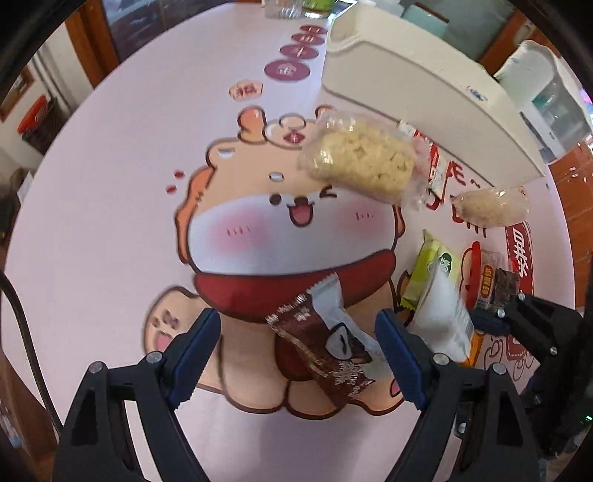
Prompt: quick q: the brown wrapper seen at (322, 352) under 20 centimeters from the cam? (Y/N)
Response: Y.

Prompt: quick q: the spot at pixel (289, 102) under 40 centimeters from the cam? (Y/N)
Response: Y.

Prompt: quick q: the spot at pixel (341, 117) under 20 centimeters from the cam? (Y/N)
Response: Y.

